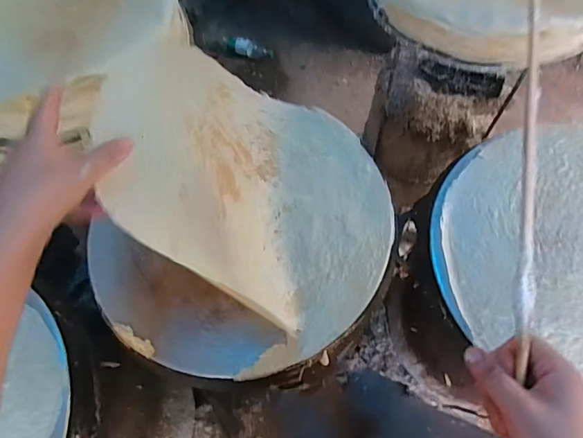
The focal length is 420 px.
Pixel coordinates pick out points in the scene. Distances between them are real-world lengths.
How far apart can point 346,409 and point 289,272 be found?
0.888 m

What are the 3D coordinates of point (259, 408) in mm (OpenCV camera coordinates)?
(-93, 544, 1210)

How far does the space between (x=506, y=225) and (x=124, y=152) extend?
45.1cm

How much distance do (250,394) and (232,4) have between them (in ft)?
5.272

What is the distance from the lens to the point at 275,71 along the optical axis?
5.813 ft

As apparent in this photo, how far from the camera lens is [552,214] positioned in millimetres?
530

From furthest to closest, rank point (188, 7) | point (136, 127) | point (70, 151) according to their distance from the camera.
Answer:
point (188, 7), point (136, 127), point (70, 151)

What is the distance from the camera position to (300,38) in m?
1.922

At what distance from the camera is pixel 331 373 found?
1248mm

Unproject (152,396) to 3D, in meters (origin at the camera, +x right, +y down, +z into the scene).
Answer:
(-0.216, 0.276, 0.654)

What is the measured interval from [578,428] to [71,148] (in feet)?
1.385

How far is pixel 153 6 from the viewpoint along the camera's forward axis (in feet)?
2.052

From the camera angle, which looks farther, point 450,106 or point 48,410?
point 450,106

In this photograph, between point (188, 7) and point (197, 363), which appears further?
point (188, 7)

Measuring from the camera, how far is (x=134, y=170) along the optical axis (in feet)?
1.191

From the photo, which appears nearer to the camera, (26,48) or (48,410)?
(48,410)

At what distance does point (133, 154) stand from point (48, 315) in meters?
0.237

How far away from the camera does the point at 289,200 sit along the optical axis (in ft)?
1.725

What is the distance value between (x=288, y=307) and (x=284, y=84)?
4.725ft

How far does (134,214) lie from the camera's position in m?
0.348

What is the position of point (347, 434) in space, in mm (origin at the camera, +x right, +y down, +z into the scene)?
(158, 603, 1180)

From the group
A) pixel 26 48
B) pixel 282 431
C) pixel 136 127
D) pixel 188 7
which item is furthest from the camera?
pixel 188 7

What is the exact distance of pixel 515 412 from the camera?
11.73 inches
